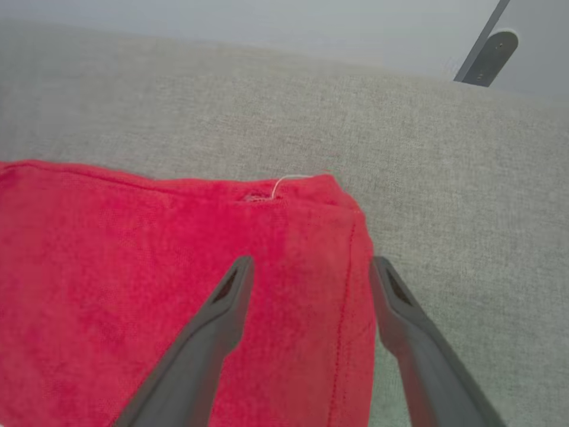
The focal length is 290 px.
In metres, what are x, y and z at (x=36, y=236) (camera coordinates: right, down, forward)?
(-0.131, 0.012, 0.163)

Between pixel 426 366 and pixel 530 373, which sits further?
pixel 530 373

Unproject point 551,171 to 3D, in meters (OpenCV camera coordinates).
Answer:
(0.176, -0.028, 0.176)

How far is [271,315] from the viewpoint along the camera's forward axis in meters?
0.141

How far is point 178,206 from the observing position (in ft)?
0.537

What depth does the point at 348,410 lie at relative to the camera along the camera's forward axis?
0.129 m

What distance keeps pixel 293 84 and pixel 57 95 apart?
162mm

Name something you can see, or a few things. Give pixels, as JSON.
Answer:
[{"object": "dark metal bar", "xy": [485, 53]}]

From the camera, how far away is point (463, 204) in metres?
0.167

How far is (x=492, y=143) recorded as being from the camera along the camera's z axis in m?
0.186

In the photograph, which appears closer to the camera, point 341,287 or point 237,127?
point 341,287

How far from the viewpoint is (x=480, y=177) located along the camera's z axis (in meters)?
0.175

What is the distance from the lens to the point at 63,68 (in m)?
0.221

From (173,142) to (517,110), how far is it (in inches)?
9.51

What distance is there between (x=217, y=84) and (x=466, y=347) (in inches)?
8.68

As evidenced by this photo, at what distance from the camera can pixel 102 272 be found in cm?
15.4

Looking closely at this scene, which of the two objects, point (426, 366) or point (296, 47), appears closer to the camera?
point (426, 366)

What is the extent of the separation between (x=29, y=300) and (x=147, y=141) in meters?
0.104
